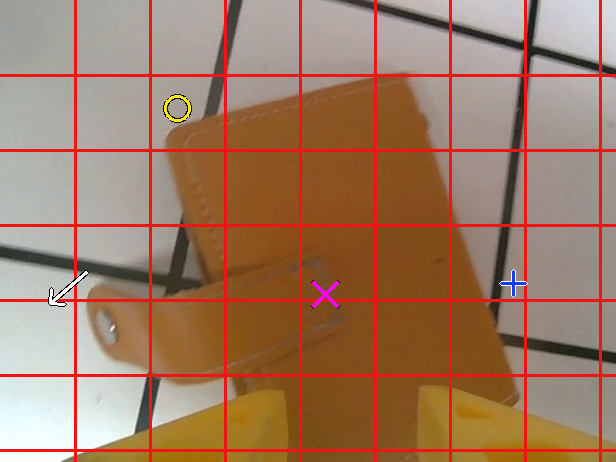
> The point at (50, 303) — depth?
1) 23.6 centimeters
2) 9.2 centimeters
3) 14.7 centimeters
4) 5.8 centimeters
3
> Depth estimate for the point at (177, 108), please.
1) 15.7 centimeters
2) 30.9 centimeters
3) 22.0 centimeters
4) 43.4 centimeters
1
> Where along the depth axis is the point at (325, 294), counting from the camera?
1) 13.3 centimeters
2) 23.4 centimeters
1
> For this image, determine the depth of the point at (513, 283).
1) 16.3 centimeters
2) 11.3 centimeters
1
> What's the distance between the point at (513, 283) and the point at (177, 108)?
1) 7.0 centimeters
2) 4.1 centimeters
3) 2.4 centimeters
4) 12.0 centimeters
4
